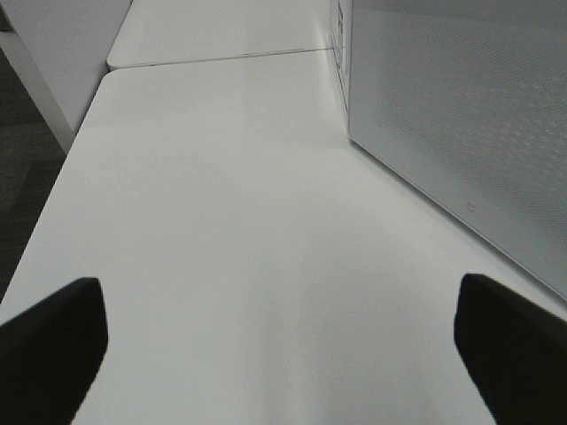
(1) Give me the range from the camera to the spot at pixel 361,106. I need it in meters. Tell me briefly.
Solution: About 0.484m.
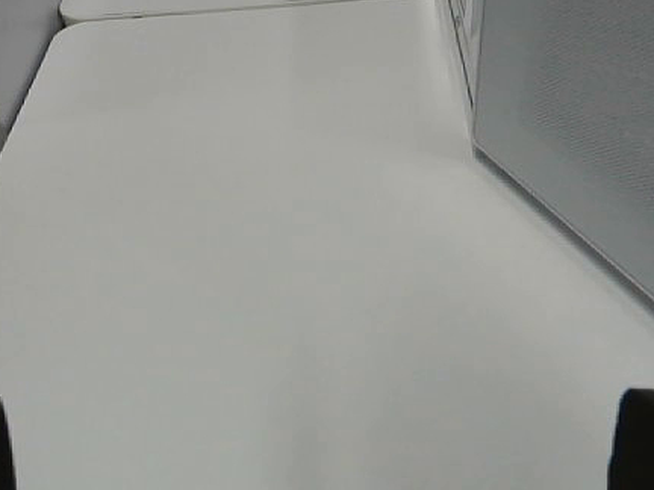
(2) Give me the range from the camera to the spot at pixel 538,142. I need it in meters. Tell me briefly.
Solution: About 0.458m.
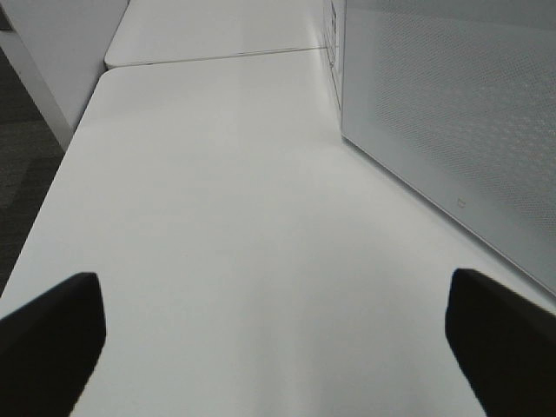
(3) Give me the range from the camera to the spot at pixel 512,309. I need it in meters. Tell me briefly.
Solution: About 0.094m.
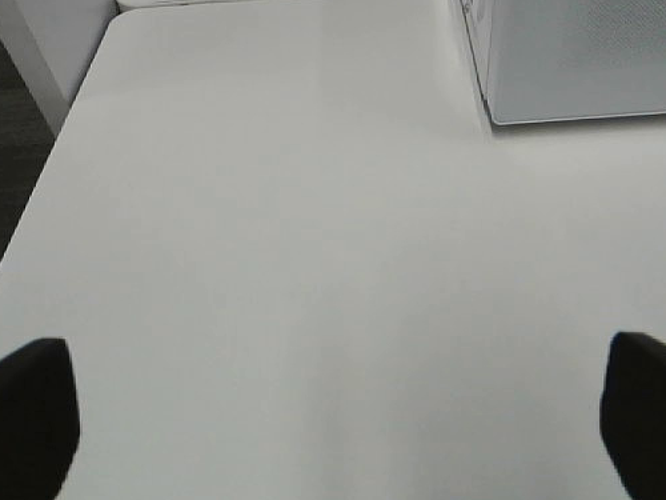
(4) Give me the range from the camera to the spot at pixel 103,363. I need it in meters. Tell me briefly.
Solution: About 0.423m.
